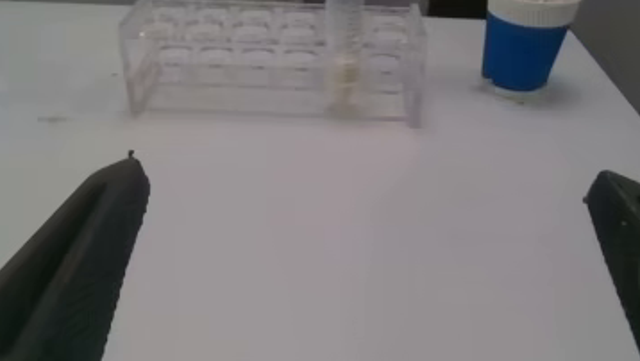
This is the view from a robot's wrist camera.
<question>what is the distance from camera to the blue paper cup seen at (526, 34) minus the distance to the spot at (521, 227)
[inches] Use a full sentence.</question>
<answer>Depth-wise, the blue paper cup seen at (526, 34) exceeds the spot at (521, 227) by 4.2 inches.</answer>
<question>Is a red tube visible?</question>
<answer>Nope</answer>
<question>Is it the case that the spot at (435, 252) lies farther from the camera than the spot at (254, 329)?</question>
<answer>Yep</answer>
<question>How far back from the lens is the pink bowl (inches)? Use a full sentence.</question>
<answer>There isn't a pink bowl in this view.</answer>
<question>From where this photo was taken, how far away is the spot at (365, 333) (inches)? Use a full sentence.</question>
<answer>The spot at (365, 333) lies at roughly 12.2 inches from the camera.</answer>
